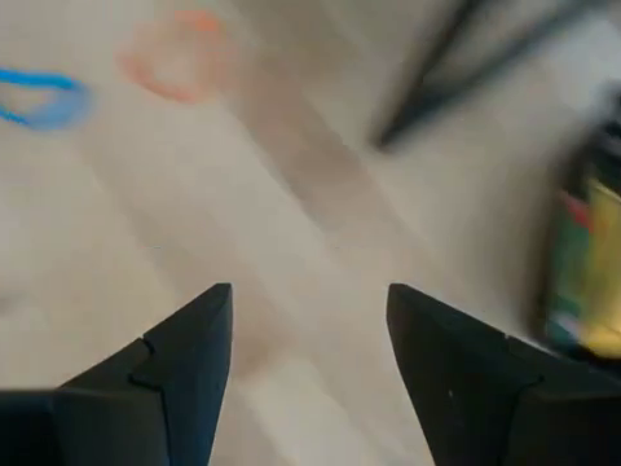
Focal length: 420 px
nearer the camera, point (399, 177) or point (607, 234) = Point (607, 234).
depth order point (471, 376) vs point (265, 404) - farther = Point (265, 404).
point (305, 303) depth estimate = 0.255 m.
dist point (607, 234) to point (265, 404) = 0.198 m.
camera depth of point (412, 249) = 0.268 m.
